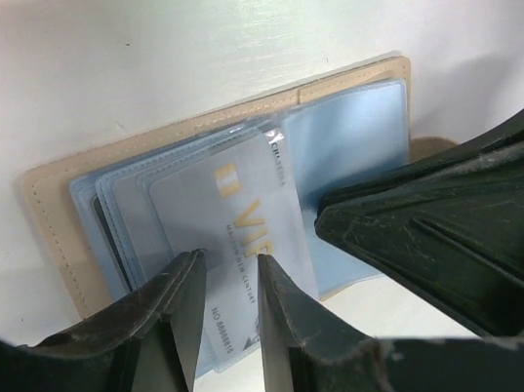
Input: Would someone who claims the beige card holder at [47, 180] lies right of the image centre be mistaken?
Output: Yes.
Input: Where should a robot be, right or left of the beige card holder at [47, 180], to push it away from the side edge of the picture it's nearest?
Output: Left.
